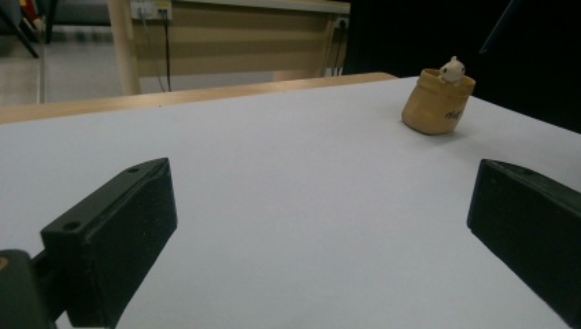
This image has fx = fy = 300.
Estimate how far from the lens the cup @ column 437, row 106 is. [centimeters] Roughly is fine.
~40 cm
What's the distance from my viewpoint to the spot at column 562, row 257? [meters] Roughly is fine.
~0.07 m
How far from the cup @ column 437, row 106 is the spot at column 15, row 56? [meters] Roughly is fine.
~3.34 m
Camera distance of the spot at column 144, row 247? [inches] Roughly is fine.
~3 in
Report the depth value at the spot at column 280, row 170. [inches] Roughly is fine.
~12 in
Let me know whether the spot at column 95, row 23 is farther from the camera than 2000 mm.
yep
